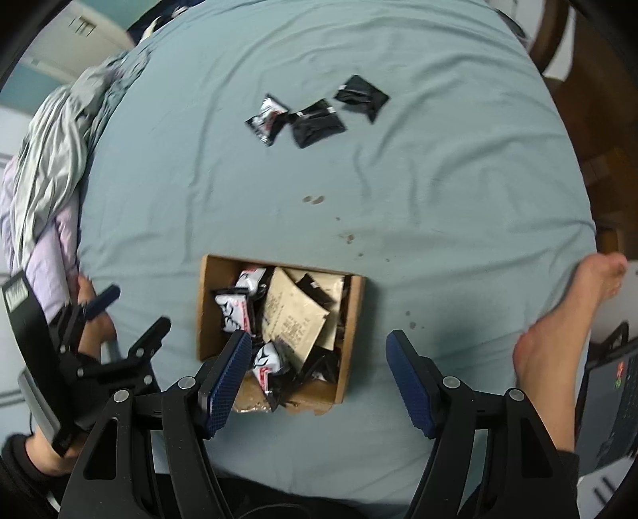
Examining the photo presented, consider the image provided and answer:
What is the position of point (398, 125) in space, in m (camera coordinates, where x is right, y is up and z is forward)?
(0.101, 0.184, 0.267)

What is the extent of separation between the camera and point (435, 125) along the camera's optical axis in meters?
0.257

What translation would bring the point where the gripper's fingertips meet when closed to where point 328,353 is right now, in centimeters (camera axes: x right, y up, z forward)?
(0.8, -4.9, 11.7)

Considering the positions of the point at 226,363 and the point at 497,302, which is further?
the point at 497,302

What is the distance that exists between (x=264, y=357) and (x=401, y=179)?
0.800 ft

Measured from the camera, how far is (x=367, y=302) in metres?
0.281

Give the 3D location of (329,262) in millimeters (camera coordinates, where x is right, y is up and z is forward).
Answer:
(11, 9, 291)

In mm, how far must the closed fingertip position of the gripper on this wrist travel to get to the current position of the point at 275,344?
110

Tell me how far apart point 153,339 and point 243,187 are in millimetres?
227

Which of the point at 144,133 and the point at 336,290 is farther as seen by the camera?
the point at 144,133

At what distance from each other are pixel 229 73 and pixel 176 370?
1.734ft

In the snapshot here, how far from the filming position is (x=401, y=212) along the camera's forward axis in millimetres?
271

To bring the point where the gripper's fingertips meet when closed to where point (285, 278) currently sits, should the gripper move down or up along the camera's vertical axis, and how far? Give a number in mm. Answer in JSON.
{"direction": "up", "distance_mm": 29}

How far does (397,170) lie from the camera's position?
0.887 feet

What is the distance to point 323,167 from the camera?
290mm

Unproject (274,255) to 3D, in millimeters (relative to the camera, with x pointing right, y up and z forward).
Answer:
(-56, 18, 305)

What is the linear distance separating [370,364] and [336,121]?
30.5cm

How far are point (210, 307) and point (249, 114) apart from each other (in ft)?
0.925

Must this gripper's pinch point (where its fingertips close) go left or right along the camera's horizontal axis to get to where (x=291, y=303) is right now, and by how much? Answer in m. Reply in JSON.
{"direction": "left", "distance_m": 0.028}

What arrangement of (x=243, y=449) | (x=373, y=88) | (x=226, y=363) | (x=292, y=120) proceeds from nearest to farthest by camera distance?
(x=226, y=363) < (x=373, y=88) < (x=292, y=120) < (x=243, y=449)

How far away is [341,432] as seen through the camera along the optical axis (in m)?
0.287

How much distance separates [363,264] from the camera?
28.2 cm

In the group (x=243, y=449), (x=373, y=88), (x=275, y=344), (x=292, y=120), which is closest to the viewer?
(x=275, y=344)

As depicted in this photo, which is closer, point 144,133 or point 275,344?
point 275,344

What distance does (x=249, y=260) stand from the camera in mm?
264

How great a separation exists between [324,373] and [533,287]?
11.12 inches

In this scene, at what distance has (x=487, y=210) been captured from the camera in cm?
24.6
